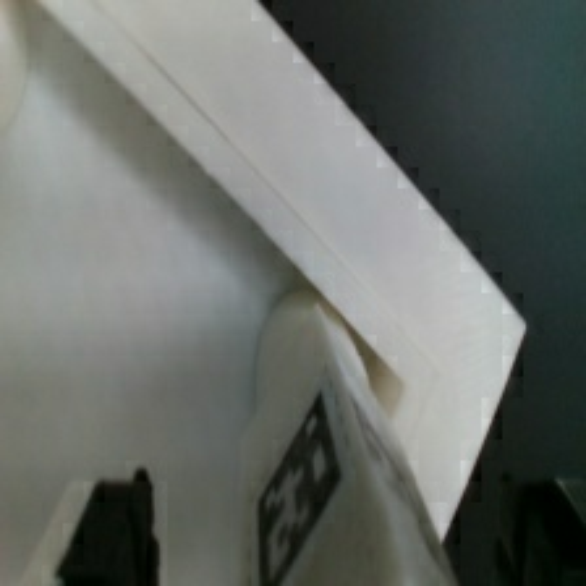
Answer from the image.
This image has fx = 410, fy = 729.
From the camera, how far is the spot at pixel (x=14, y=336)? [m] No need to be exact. 0.13 metres.
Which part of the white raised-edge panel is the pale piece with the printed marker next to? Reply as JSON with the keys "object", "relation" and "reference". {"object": "pale piece with printed marker", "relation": "next to", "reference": "inside corner of the white panel's raised edge"}
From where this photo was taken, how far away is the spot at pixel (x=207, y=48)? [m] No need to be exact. 0.10 metres.
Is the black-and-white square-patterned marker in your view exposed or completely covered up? The marker is exposed, with its pattern visible.
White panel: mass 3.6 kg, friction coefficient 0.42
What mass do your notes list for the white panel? The white panel's mass is listed as 3.6 kg.
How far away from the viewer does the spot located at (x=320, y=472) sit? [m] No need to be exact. 0.07 metres.
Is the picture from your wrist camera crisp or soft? It is soft and somewhat blurry, with blocky compression marks along some edges.
